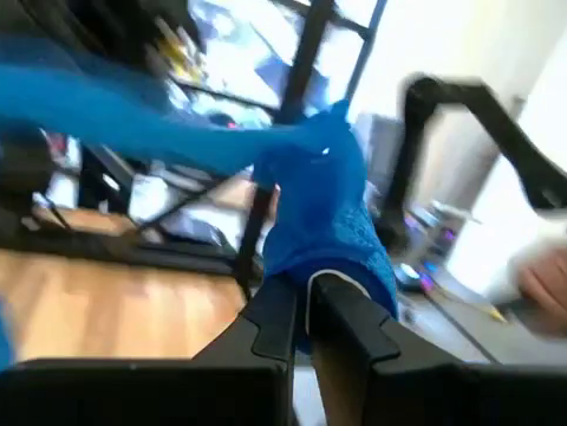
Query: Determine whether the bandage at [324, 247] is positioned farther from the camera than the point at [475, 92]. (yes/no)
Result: no
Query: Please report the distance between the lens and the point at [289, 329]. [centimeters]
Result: 6.8
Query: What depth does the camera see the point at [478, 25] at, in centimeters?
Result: 270.9
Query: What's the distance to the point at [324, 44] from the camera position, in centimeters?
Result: 54.3
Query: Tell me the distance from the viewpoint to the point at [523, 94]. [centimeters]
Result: 286.2
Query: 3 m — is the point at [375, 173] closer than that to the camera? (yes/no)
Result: yes
